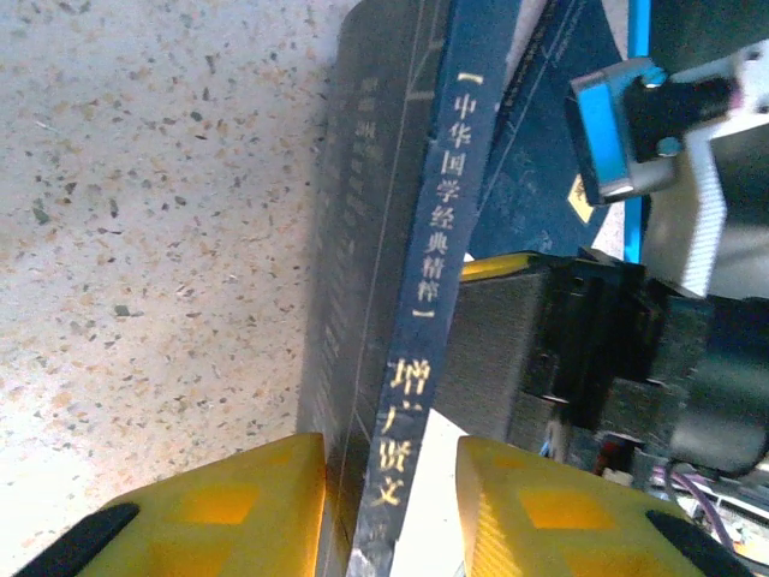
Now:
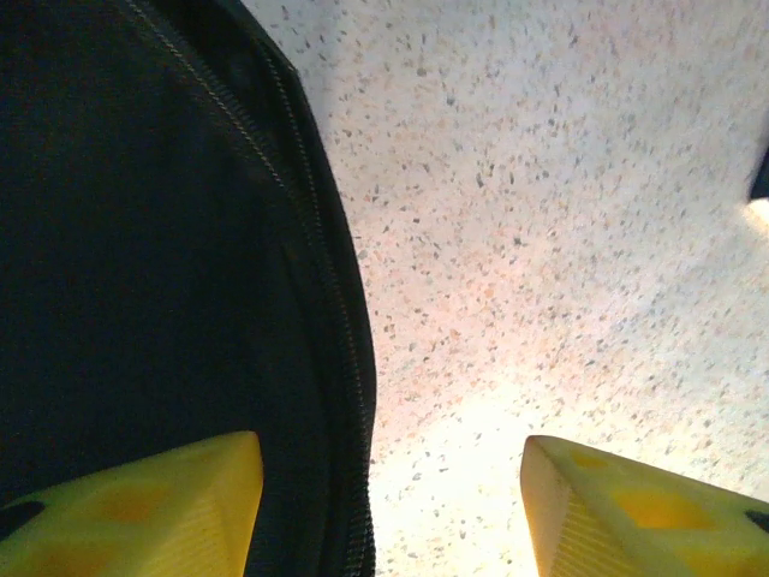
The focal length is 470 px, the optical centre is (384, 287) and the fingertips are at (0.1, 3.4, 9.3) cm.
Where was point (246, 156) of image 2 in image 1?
out of view
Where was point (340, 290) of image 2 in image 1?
out of view
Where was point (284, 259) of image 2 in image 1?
out of view
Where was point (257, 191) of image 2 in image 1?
out of view
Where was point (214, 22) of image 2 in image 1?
out of view
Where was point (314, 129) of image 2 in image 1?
out of view
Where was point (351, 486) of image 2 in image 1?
out of view
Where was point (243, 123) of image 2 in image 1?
out of view
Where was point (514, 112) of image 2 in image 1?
[124, 90]
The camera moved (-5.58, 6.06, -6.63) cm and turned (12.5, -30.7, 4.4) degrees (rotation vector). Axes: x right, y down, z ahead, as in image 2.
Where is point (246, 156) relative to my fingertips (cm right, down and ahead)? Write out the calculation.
In image 1: out of view, so can't triangulate
Estimated depth ≈ 11.6 cm
Right of the camera = (x − centre x) × depth / focal length = (246 − 384) × 11.6 / 470 = -3.4 cm
Down from the camera = (y − centre y) × depth / focal length = (156 − 287) × 11.6 / 470 = -3.2 cm
Offset = (right, down, depth) − fingertips = (-3.4, -3.2, 11.6) − (0.1, 3.4, 9.3) = (-3.5, -6.6, 2.3) cm
Would closing now pinch that exact spot? no
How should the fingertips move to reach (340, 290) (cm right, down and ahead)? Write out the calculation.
In image 1: out of view, so can't triangulate
Estimated depth ≈ 11.2 cm
Right of the camera = (x − centre x) × depth / focal length = (340 − 384) × 11.2 / 470 = -1.0 cm
Down from the camera = (y − centre y) × depth / focal length = (290 − 287) × 11.2 / 470 = 0.1 cm
Offset = (right, down, depth) − fingertips = (-1.0, 0.1, 11.2) − (0.1, 3.4, 9.3) = (-1.1, -3.3, 1.9) cm
Would closing now pinch that exact spot? no
